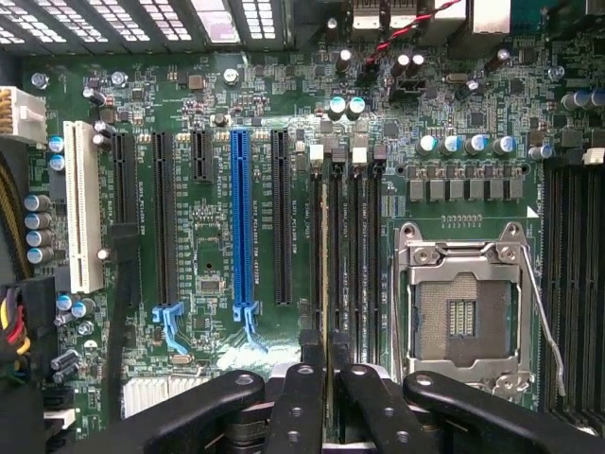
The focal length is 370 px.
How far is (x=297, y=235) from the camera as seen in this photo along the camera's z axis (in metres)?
0.199

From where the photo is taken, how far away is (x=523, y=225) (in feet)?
0.652

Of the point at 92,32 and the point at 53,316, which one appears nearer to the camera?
the point at 92,32

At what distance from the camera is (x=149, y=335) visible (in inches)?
7.96

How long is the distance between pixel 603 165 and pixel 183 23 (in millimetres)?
213

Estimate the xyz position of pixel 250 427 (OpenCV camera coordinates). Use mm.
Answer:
(-13, 50, 95)

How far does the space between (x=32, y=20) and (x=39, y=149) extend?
0.064m

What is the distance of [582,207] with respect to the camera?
0.644ft

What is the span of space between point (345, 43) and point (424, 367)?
17.6 cm

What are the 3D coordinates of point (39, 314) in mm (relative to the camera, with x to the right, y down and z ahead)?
(-132, 42, 185)

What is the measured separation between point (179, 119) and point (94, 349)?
5.27 inches

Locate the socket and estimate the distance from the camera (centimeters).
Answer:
(464, 306), 20.0 centimeters

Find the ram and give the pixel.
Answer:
(324, 265)

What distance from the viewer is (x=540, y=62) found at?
0.195 metres

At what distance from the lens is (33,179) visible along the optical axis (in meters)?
0.197

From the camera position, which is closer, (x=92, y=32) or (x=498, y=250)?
(x=92, y=32)

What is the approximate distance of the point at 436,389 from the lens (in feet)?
0.320

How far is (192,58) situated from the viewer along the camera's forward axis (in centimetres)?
19.5

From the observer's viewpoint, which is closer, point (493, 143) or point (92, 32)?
point (92, 32)
